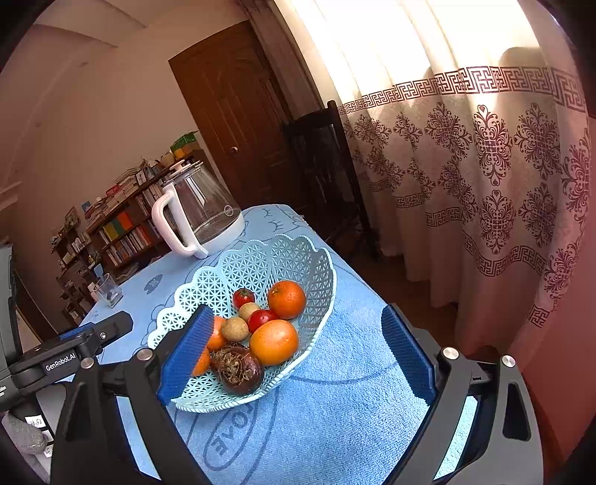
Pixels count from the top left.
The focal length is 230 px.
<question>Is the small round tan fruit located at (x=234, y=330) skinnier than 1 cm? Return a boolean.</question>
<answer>false</answer>
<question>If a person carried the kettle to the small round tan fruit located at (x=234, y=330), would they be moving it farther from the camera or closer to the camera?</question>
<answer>closer</answer>
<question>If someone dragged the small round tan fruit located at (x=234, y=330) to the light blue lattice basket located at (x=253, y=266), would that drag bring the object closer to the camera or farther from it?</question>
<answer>farther</answer>
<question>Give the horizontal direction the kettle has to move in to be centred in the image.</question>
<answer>right</answer>
